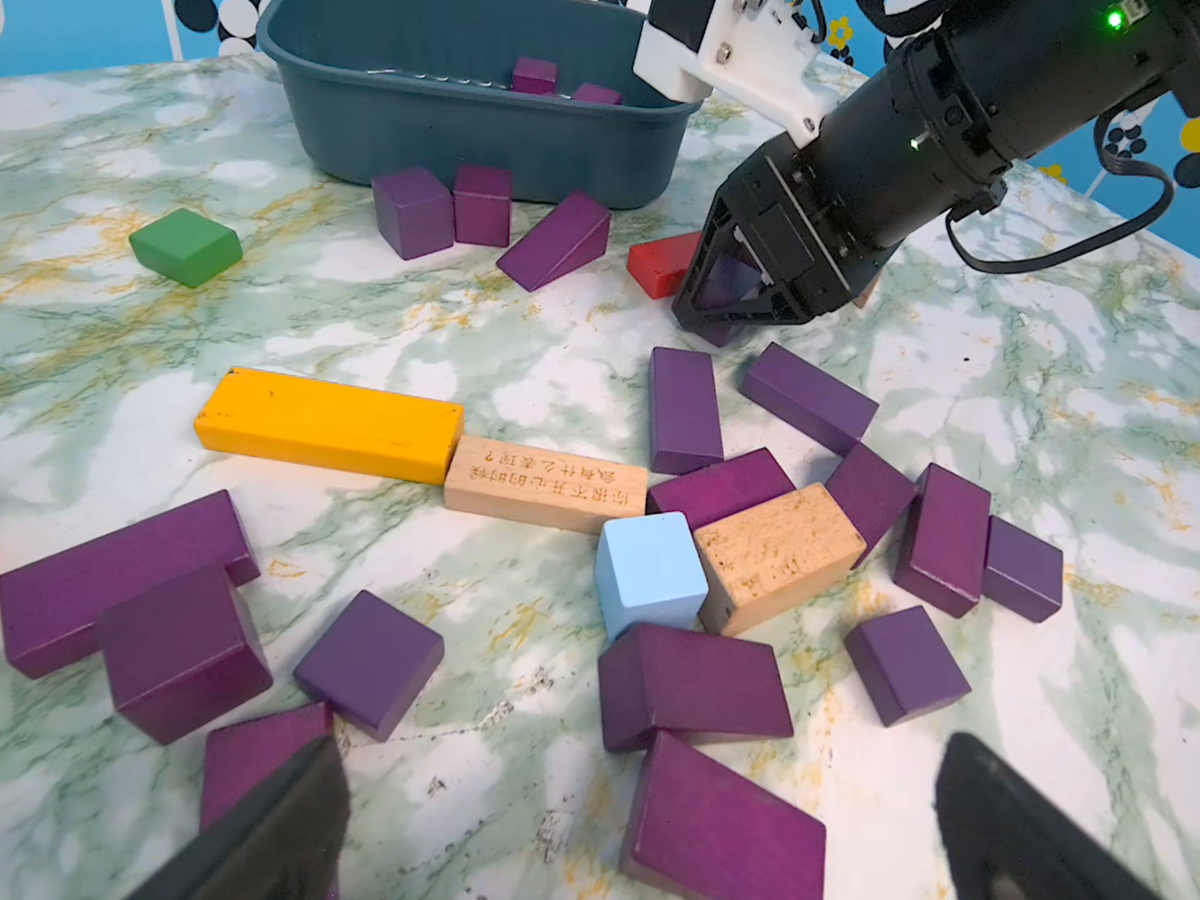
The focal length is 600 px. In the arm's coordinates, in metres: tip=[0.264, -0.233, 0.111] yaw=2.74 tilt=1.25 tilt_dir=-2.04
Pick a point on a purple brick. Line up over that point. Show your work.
Purple brick: pixel (63, 589)
Where the gripper would land: (568, 886)
Gap right in the image ~ -0.153 m
Gap up in the image ~ 0.061 m
Image right, in the arm's axes = (cos(yaw), sin(yaw)) = (cos(2.74), sin(2.74)) = (-0.920, 0.391)
Image up, in the arm's axes = (-sin(yaw), cos(yaw)) = (-0.391, -0.920)
Move = gap right * image right + gap up * image up = -0.153 * (-0.920, 0.391) + 0.061 * (-0.391, -0.920) = (0.117, -0.116) m
Goal = tip + move = (0.264, -0.233) + (0.117, -0.116) = (0.381, -0.349) m
Distance to move = sqrt(0.117**2 + (-0.116)**2) = 0.165 m
Lined up before moving (within 0.02 m)? 0.165 >= 0.02, so no
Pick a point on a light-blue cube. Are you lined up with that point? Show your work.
Light-blue cube: pixel (651, 578)
Where the gripper would land: (568, 886)
Gap right in the image ~ 0.020 m
Gap up in the image ~ 0.073 m
Image right, in the arm's axes = (cos(yaw), sin(yaw)) = (cos(2.74), sin(2.74)) = (-0.920, 0.391)
Image up, in the arm's axes = (-sin(yaw), cos(yaw)) = (-0.391, -0.920)
Move = gap right * image right + gap up * image up = 0.020 * (-0.920, 0.391) + 0.073 * (-0.391, -0.920) = (-0.047, -0.059) m
Goal = tip + move = (0.264, -0.233) + (-0.047, -0.059) = (0.217, -0.292) m
Distance to move = sqrt((-0.047)**2 + (-0.059)**2) = 0.075 m
Lined up (within 0.02 m)? 0.075 >= 0.02, so no
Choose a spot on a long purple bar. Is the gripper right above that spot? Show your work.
Long purple bar: pixel (939, 571)
Where the gripper would land: (568, 886)
Gap right in the image ~ 0.139 m
Gap up in the image ~ 0.096 m
Image right, in the arm's axes = (cos(yaw), sin(yaw)) = (cos(2.74), sin(2.74)) = (-0.920, 0.391)
Image up, in the arm's axes = (-sin(yaw), cos(yaw)) = (-0.391, -0.920)
Move = gap right * image right + gap up * image up = 0.139 * (-0.920, 0.391) + 0.096 * (-0.391, -0.920) = (-0.165, -0.034) m
Goal = tip + move = (0.264, -0.233) + (-0.165, -0.034) = (0.099, -0.267) m
Distance to move = sqrt((-0.165)**2 + (-0.034)**2) = 0.168 m
Lined up (within 0.02 m)? 0.168 >= 0.02, so no
